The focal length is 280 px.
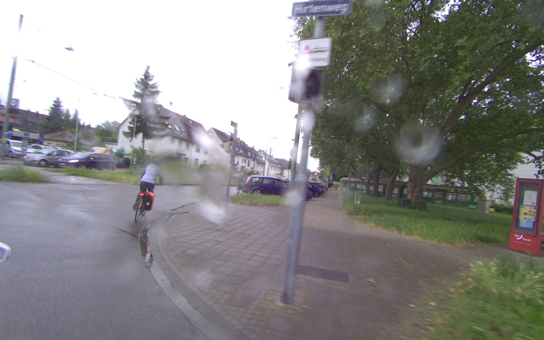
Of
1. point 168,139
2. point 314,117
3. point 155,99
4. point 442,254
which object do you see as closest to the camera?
point 314,117

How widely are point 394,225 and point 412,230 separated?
35.6 inches

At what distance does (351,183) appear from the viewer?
58.2 metres

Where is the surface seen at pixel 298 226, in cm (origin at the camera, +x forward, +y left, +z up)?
(921, -82, -156)

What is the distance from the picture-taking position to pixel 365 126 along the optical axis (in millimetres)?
19619

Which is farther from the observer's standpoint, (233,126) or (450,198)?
(450,198)

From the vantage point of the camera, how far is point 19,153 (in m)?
26.1

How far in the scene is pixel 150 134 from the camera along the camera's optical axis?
42063mm

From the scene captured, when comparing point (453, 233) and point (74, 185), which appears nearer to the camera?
point (453, 233)

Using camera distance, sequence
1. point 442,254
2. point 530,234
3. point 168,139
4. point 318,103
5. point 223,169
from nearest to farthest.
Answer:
point 318,103 < point 442,254 < point 530,234 < point 168,139 < point 223,169

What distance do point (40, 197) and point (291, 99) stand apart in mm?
8875

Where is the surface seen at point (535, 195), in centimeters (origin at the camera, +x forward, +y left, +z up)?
(848, -796, -53)

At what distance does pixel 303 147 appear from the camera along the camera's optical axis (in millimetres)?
3486

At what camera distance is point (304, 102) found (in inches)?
128

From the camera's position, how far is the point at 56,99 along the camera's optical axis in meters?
62.5

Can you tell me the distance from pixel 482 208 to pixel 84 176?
39254mm

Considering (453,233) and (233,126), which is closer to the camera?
(453,233)

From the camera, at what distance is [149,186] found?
7.21 meters

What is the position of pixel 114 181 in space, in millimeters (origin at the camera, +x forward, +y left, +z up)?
(16500, 9379, -196)

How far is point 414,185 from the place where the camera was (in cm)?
1702

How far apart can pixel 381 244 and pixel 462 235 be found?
11.5 ft

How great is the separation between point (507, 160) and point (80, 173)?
93.4ft

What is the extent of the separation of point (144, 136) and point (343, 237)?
40222mm
